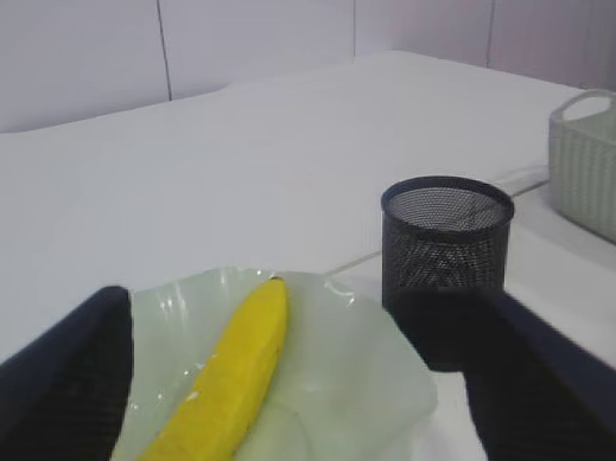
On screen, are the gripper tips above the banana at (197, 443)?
Yes.
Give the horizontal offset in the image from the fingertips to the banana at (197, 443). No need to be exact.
Left: 48 mm.
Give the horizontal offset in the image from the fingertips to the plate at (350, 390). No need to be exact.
Right: 34 mm.
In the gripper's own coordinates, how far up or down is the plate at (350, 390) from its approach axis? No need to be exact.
Down: 175 mm.
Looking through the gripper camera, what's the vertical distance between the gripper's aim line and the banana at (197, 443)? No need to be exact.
Down: 159 mm.
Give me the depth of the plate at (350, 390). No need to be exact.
350 mm.
